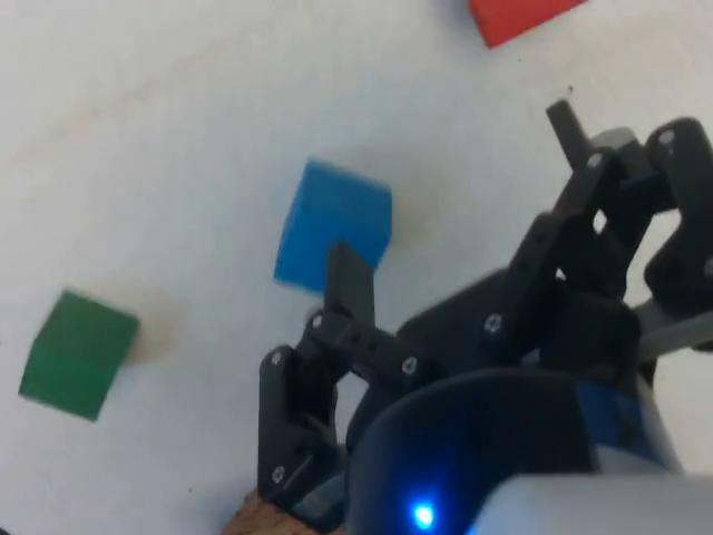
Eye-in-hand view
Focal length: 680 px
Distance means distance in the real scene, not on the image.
**Question:** how far point (214, 252) from point (361, 154)
**Answer:** 11.0 centimetres

**Question:** Of the two, point (189, 464) and the blue block, which one is farther back?
**Answer:** Point (189, 464)

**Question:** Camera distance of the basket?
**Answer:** I don't see any basket in this image.

**Question:** What's the 3D distance point (153, 299) to point (89, 215)?
**Answer:** 6.6 centimetres

